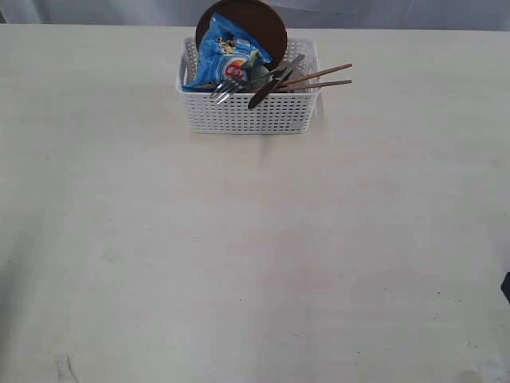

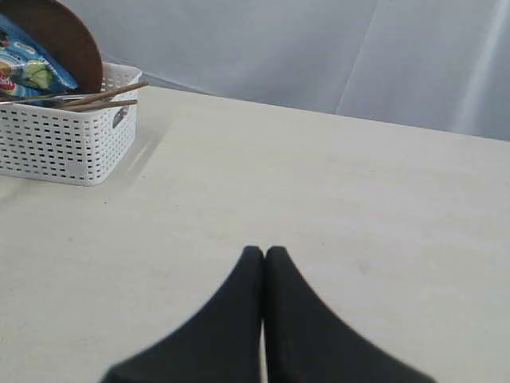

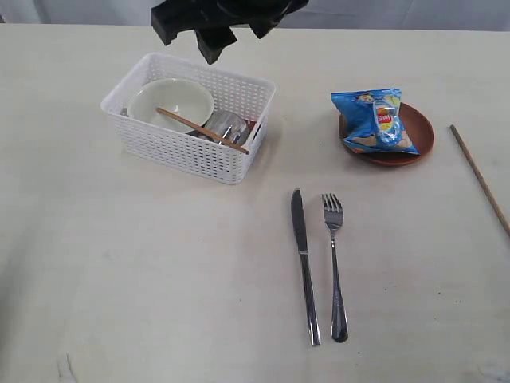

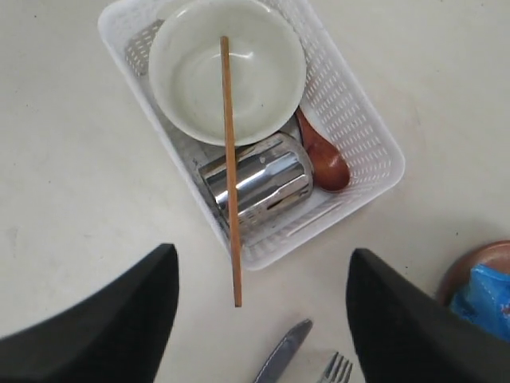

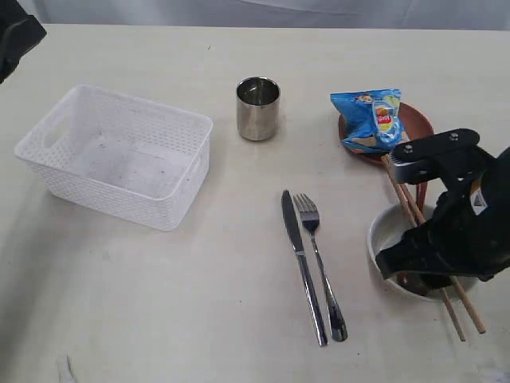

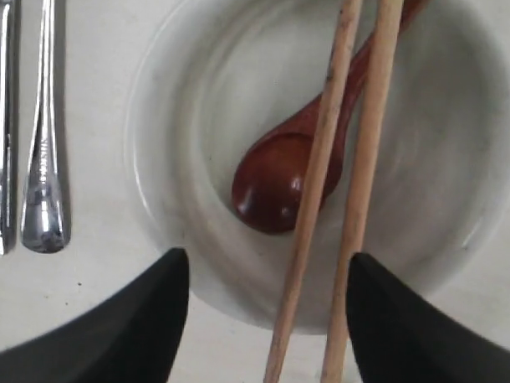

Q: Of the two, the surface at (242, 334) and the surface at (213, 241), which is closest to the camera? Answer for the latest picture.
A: the surface at (213, 241)
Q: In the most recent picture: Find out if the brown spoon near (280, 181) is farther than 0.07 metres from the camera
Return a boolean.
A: true
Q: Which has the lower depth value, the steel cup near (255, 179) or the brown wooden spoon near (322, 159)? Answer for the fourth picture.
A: the steel cup
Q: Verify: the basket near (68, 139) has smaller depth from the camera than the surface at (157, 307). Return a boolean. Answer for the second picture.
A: false
